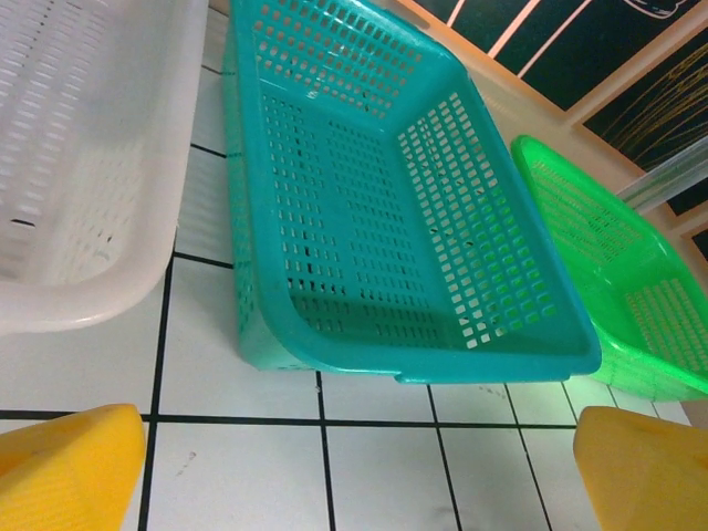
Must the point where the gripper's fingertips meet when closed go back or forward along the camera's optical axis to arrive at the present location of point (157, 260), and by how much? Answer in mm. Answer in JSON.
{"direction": "forward", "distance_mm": 52}

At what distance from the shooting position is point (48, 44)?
0.28 m

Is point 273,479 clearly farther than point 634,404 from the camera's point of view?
No

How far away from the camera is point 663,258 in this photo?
2.031 ft

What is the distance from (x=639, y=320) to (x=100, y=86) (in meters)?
0.70

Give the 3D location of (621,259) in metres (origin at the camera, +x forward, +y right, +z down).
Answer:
(0.643, 0.399, -0.013)

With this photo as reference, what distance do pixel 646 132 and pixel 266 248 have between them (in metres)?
0.71

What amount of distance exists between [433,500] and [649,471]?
0.812ft

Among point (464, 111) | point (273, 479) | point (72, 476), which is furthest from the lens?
point (464, 111)

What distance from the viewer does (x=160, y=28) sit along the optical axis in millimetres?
247

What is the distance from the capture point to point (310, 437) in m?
0.26

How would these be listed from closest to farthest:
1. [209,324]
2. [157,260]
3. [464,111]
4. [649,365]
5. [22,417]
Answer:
[157,260] → [22,417] → [209,324] → [649,365] → [464,111]

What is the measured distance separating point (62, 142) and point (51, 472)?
0.25 m

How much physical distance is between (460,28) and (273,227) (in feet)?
1.38

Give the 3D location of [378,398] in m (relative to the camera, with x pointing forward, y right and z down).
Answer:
(0.307, 0.019, 0.092)

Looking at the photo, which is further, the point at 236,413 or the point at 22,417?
the point at 236,413

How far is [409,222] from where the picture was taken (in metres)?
0.43

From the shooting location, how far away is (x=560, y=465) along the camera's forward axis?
38.5cm

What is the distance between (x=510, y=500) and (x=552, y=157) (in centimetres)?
37.4

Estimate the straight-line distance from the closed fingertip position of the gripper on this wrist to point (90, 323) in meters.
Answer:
0.09

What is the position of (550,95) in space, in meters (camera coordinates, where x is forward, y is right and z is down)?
(0.579, 0.265, -0.230)

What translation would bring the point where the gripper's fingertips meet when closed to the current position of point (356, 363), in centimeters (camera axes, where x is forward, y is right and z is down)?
(7.9, 0.0, 0.4)

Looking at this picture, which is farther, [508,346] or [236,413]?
[508,346]

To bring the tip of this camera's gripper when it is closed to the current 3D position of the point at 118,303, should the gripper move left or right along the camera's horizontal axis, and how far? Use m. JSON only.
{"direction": "left", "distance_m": 0.072}

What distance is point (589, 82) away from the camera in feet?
1.86

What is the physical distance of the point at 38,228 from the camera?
22.6 cm

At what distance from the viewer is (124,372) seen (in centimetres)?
22.1
